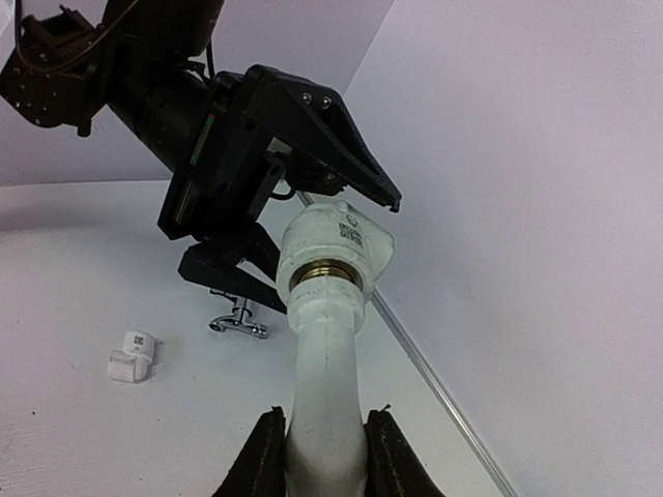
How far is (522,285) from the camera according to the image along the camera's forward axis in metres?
0.47

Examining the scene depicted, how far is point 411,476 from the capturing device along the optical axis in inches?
2.40

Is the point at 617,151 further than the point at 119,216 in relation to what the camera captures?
No

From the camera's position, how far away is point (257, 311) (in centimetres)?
51.7

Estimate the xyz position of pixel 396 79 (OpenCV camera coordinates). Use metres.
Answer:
(0.139, -0.328, 0.628)

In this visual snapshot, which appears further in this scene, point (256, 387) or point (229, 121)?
point (256, 387)

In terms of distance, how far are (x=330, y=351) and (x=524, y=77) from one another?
1.747 feet

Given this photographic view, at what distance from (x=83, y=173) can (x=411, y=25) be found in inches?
26.64

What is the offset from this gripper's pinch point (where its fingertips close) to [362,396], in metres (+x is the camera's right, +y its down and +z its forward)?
(0.052, 0.159, 0.387)

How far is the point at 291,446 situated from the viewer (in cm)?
7.8

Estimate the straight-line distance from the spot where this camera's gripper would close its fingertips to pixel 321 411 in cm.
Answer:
1.5

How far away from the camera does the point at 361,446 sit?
78 millimetres

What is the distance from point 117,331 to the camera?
389mm

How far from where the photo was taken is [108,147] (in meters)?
0.54

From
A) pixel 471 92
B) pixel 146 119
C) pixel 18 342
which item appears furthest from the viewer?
pixel 471 92

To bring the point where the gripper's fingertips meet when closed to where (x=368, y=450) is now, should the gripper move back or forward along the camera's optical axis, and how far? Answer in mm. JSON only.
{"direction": "back", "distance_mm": 19}

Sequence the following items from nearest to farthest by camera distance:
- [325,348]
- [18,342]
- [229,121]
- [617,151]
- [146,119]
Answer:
[325,348], [229,121], [146,119], [18,342], [617,151]

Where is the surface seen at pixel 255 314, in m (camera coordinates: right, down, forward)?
(-0.098, 0.093, 0.498)

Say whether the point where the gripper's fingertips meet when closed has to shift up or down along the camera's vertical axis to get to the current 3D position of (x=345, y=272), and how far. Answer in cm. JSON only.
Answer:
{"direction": "up", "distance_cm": 4.3}

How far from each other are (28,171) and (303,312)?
2.120ft

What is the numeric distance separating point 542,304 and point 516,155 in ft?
0.73

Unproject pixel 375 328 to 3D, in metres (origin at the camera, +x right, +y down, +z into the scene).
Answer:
(0.087, 0.135, 0.593)

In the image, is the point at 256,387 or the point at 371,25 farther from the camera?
the point at 371,25

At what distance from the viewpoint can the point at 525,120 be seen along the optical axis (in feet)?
1.46

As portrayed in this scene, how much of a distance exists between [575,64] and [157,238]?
68.2 centimetres

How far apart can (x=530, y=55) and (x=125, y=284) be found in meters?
0.68

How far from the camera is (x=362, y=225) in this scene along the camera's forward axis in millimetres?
154
